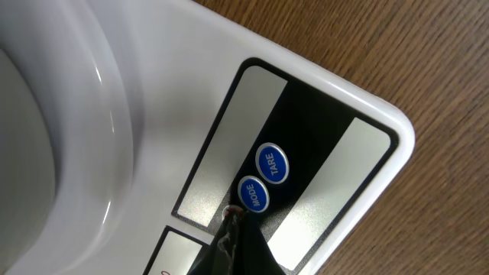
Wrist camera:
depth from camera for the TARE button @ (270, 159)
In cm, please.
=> 8 centimetres.
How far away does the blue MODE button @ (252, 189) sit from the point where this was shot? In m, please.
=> 0.09 metres.
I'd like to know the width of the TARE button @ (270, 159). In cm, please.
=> 1 centimetre.
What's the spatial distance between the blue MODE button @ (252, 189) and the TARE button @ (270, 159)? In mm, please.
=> 14 millimetres.
